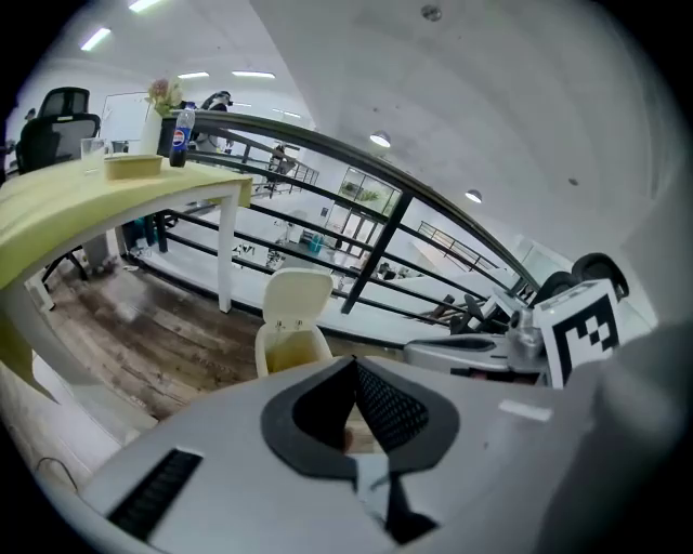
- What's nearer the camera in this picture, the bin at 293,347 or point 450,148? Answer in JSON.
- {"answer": "bin at 293,347"}
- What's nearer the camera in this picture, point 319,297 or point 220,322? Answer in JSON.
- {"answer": "point 319,297"}
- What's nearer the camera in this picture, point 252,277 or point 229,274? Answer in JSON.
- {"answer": "point 229,274"}
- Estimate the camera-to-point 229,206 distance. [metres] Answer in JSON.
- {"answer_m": 0.540}
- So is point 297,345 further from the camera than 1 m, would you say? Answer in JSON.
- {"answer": false}
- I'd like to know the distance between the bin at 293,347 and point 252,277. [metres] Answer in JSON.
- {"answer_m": 0.707}
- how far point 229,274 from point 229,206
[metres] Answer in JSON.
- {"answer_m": 0.354}
